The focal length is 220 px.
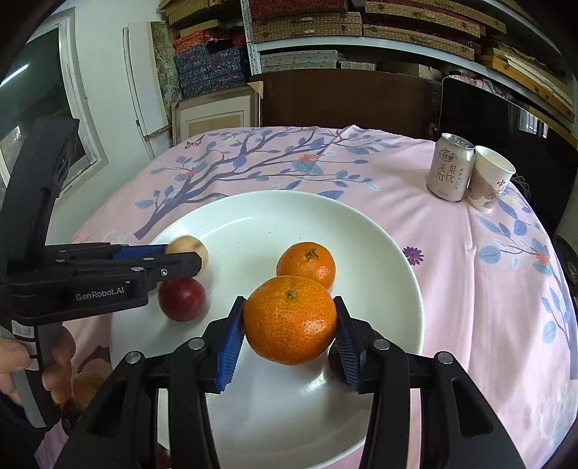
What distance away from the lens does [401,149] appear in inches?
14.76

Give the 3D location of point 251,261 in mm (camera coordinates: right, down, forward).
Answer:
(-38, 15, 215)

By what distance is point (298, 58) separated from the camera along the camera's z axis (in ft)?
2.670

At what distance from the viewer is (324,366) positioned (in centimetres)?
14.1

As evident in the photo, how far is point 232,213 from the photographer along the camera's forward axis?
24.1 cm

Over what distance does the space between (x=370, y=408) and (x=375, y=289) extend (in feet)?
0.309

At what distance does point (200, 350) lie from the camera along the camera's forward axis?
0.232ft

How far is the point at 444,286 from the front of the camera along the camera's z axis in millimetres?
175

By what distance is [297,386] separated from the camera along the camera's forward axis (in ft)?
0.435

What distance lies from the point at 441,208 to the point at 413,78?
862 millimetres

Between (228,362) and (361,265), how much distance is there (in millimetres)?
144

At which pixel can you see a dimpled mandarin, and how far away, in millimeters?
(290, 319), 91 millimeters

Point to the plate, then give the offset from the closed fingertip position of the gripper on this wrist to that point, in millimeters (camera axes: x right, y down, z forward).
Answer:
(379,245), offset (76, -37, 55)

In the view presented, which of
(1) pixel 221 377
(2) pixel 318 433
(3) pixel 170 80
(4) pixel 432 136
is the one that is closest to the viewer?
(1) pixel 221 377

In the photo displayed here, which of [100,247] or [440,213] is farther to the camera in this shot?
[440,213]

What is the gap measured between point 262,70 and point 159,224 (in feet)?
3.613

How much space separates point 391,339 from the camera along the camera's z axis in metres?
0.134

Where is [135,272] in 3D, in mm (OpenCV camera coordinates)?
(-77, 13, 90)

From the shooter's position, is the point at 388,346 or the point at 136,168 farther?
the point at 136,168
